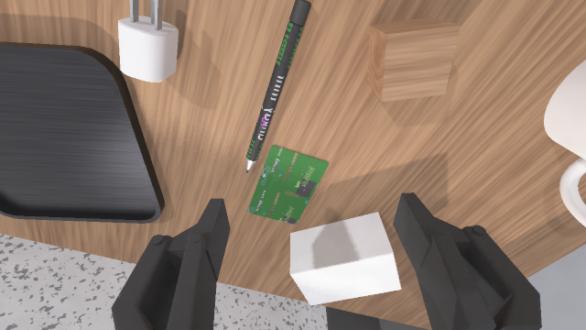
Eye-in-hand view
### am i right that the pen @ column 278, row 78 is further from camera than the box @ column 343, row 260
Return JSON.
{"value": false}

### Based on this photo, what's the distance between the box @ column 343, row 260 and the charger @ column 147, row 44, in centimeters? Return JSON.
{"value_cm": 21.9}

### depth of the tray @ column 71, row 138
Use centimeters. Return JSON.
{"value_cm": 21.0}

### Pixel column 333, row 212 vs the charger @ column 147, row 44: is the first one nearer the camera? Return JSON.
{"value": false}

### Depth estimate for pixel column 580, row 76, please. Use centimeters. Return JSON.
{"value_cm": 17.6}

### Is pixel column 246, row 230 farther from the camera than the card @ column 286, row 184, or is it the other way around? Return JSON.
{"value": "pixel column 246, row 230"}

